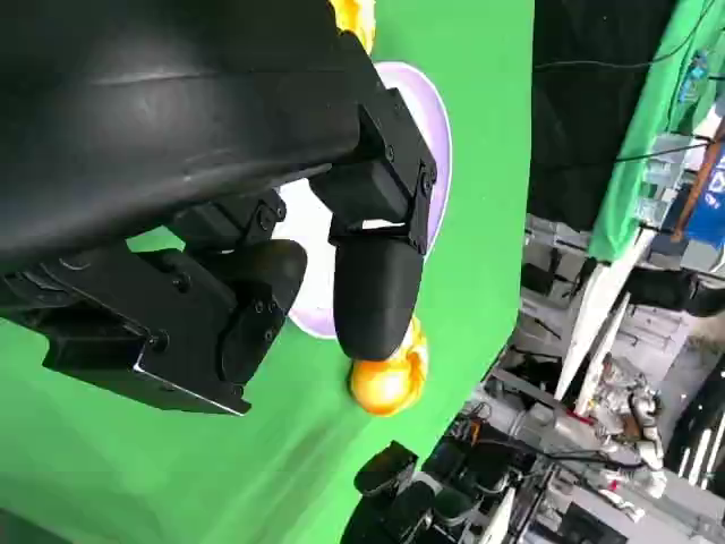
camera depth of the spot at x=671, y=491 - 2319 millimeters.
camera depth of the spot at x=526, y=351 - 3643 millimeters.
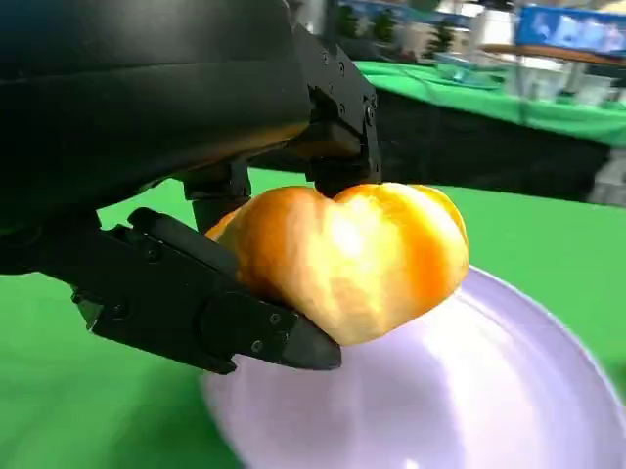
camera depth of the spot at x=36, y=358 - 188 millimeters.
camera depth of the spot at x=160, y=133 - 62 millimeters.
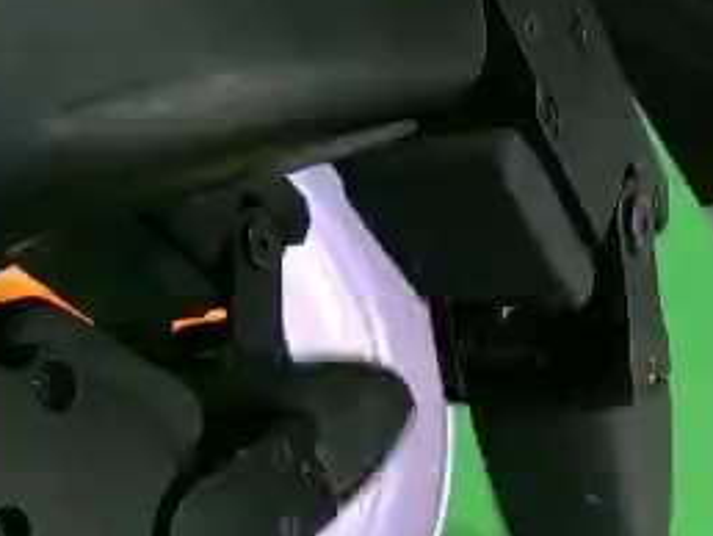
camera depth of the spot at x=708, y=310 - 631 millimeters.
camera depth of the spot at x=706, y=189 - 1063 millimeters.
